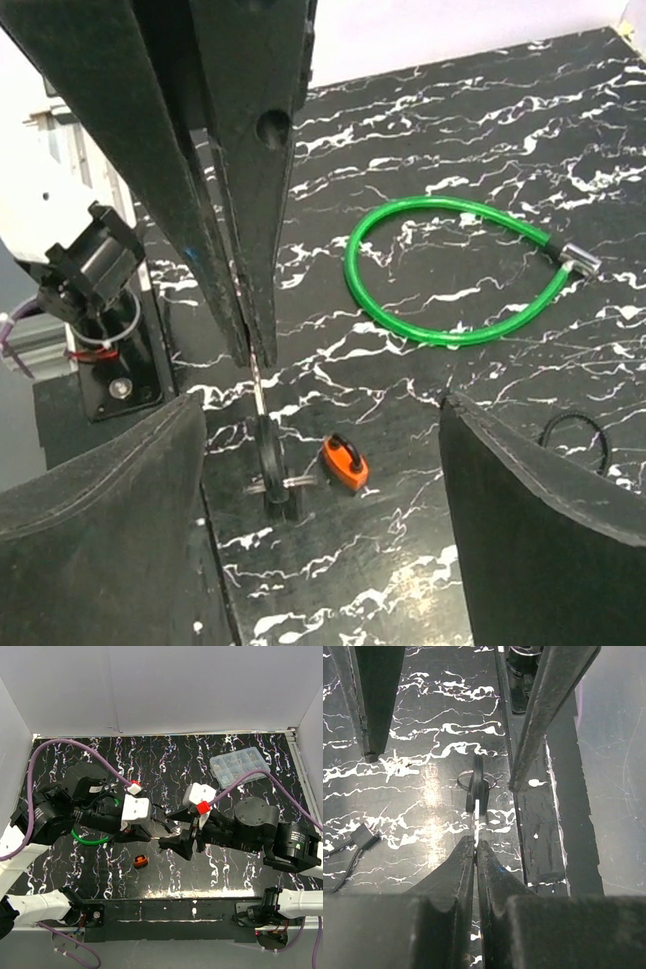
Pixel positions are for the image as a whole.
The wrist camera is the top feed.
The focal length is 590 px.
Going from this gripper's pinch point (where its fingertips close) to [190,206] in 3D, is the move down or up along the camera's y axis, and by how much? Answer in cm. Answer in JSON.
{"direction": "up", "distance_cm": 4.7}

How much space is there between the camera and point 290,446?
1.677ft

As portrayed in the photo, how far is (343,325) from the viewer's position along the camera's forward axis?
57.3cm

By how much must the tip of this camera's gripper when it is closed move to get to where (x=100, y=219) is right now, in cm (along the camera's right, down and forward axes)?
(-16.3, -9.7, 29.6)

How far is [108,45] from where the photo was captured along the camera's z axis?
10.6cm

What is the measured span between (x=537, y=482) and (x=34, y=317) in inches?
22.79

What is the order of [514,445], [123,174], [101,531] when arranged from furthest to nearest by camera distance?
1. [123,174]
2. [514,445]
3. [101,531]

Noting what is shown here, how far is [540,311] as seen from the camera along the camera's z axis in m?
0.585

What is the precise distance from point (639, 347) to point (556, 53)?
457mm

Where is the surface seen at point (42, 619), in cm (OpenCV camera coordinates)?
(-3.1, 3.3, 6.5)

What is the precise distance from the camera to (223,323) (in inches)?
6.62

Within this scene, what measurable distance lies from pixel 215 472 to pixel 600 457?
336 millimetres

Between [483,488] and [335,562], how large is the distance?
0.392 meters

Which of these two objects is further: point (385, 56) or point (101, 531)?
point (385, 56)

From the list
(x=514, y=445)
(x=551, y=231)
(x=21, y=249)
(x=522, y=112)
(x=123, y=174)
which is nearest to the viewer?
(x=514, y=445)

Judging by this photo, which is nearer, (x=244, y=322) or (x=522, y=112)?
(x=244, y=322)

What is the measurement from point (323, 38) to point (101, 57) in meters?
0.699

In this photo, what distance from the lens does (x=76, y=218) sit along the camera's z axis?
0.432m

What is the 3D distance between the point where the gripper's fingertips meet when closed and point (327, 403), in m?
0.387

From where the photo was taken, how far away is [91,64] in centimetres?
10.8

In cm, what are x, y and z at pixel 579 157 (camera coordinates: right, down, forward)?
(30.7, -19.9, 69.5)

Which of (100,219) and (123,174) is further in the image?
(100,219)

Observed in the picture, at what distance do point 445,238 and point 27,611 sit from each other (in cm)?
60.4

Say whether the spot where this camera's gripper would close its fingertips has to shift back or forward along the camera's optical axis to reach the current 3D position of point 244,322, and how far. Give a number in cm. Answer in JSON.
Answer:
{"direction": "forward", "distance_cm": 2.1}

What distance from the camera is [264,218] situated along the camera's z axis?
147 mm

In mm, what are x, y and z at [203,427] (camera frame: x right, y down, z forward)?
(-30, 26, 147)

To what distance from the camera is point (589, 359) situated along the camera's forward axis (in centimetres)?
55.7
